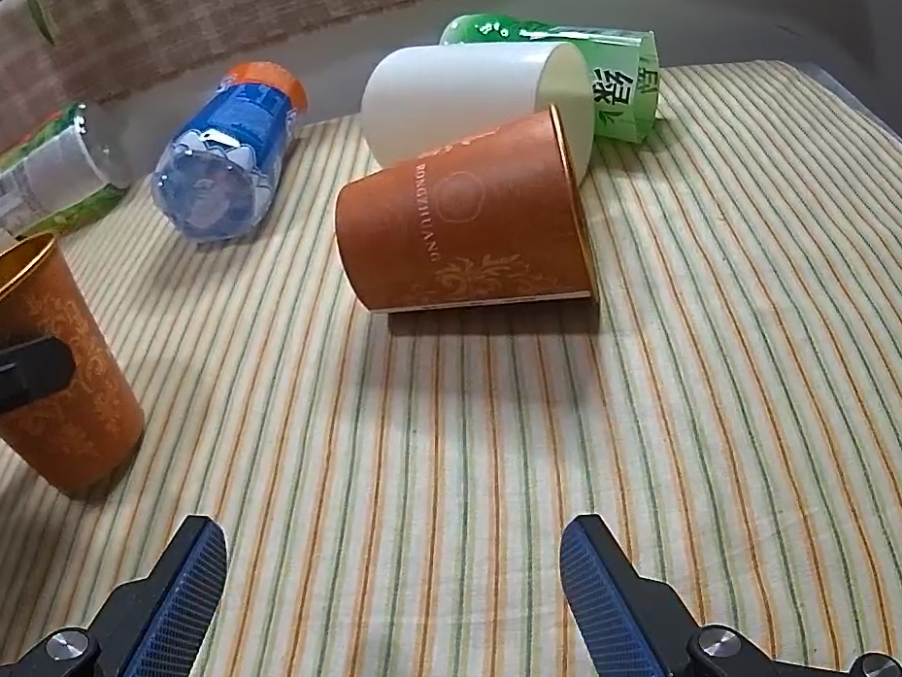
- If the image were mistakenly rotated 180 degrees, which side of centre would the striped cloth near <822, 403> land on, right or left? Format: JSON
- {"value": "left"}
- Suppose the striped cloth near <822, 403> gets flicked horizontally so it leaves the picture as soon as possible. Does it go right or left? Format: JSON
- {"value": "right"}
